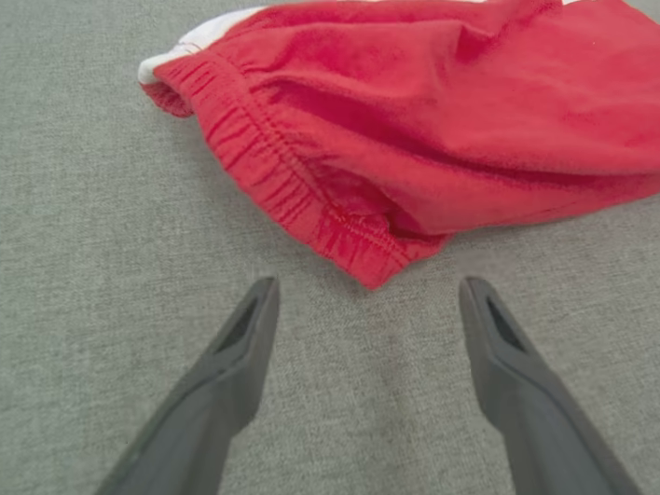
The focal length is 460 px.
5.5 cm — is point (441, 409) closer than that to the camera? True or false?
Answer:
false
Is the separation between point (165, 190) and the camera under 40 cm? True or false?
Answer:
true
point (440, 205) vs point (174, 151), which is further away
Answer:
point (174, 151)
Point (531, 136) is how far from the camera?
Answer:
14.7 cm
